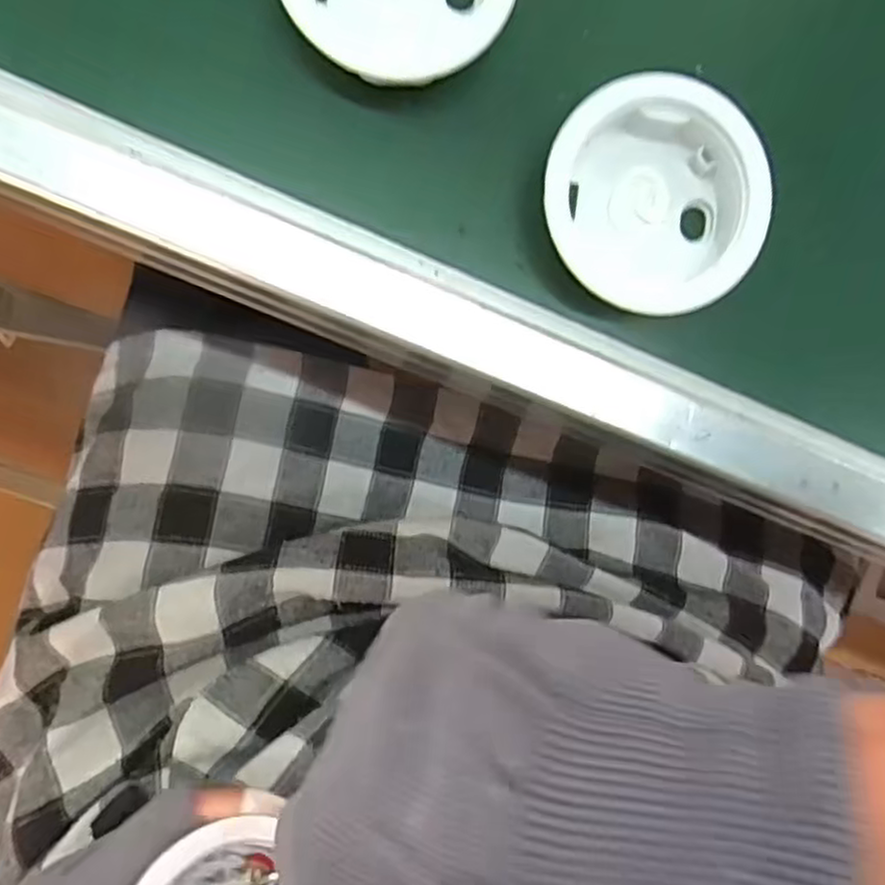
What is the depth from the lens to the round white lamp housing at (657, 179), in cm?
24.3
